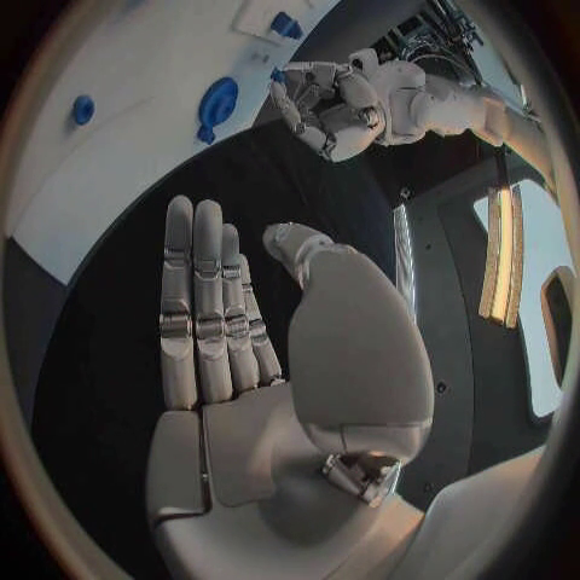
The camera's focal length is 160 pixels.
camera-to-point (395, 192) distance:
210.8 cm
point (180, 128) depth estimate:
13.0 cm
point (144, 239) z distance from camera:
15.0 cm
distance from camera to point (183, 132):
13.8 cm
point (415, 206) distance from lens:
192.1 cm
point (197, 163) compared to point (149, 213), nearer:
point (149, 213)
